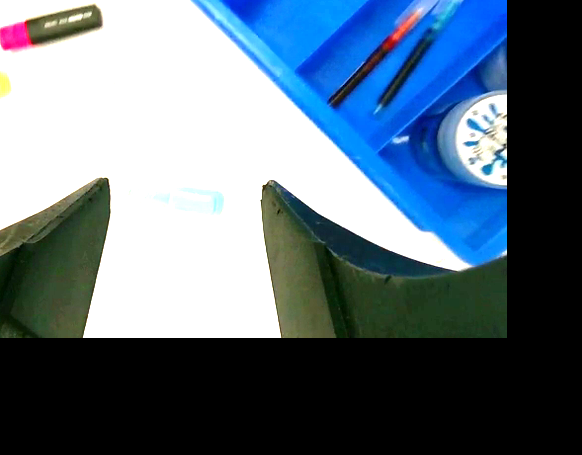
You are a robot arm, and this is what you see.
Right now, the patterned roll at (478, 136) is 21.2 cm from the gripper tips.
